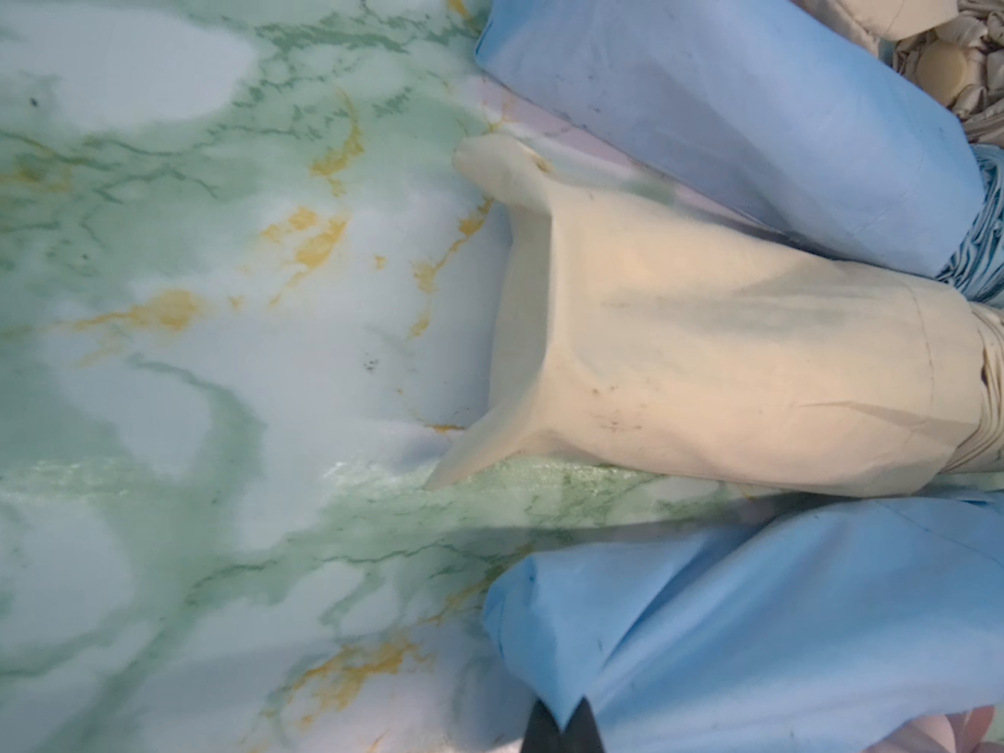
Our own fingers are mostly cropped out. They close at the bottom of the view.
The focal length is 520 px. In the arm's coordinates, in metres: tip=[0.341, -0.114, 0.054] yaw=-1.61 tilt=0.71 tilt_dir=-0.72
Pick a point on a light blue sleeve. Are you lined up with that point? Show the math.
Light blue sleeve: pixel (728, 90)
Where the gripper would land if lowered vertically: (472, 657)
Offset right in the image ≈ 0.044 m
Offset up in the image ≈ 0.126 m
Image right, in the arm's axes = (cos(yaw), sin(yaw)) = (cos(-1.61), sin(-1.61)) = (-0.039, -0.999)
Image up, in the arm's axes = (-sin(yaw), cos(yaw)) = (0.999, -0.039)
Move = offset right × image right + offset up × image up = 0.044 × (-0.039, -0.999) + 0.126 × (0.999, -0.039) = (0.124, -0.049) m
Goal = tip + move = (0.341, -0.114) + (0.124, -0.049) = (0.465, -0.163) m
Length of the move = √(0.124² + (-0.049)²) = 0.133 m
Lined up (within 0.02 m)? 0.133 ≥ 0.02, so no
